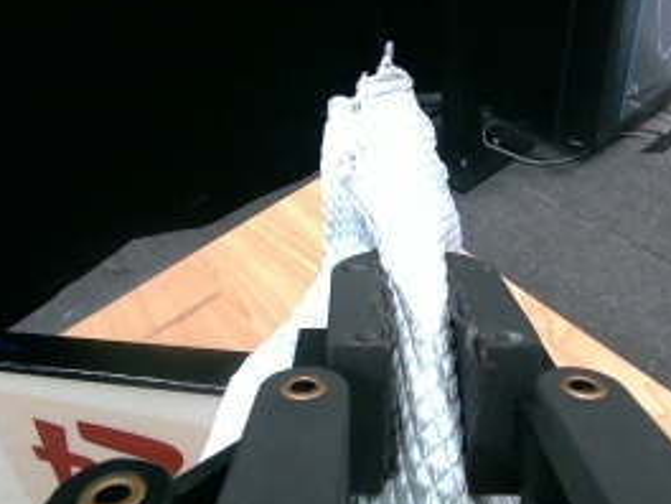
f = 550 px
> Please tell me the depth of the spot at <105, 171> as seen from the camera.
approx. 1235 mm
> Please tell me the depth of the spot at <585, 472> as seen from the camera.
approx. 55 mm
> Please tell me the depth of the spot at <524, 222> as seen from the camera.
approx. 1427 mm
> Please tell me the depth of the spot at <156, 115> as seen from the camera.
approx. 1221 mm
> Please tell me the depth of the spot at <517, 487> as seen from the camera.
approx. 76 mm
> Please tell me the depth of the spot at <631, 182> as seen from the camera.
approx. 1447 mm
